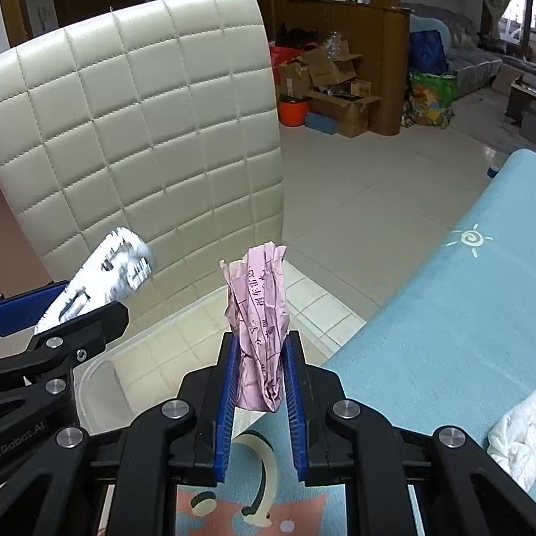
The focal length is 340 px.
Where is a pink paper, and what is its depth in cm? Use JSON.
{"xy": [257, 314], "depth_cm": 11.8}
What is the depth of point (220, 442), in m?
0.07
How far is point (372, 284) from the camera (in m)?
1.20
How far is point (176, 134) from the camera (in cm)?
41.1
